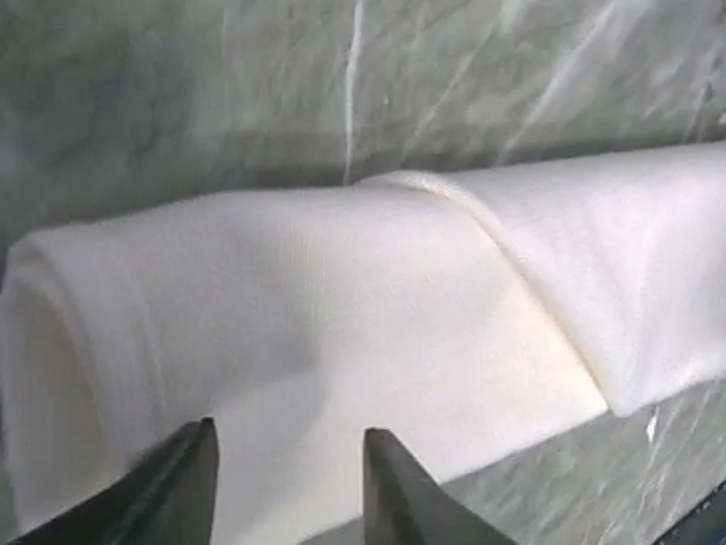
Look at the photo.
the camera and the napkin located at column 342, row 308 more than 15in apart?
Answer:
no
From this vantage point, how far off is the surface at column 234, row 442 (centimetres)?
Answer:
~15.1cm
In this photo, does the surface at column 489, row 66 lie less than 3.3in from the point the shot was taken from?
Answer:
no
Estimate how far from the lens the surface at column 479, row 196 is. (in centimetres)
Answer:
~17.2cm
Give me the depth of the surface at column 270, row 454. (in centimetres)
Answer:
~16.0cm
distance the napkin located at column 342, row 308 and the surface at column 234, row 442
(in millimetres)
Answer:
~34mm
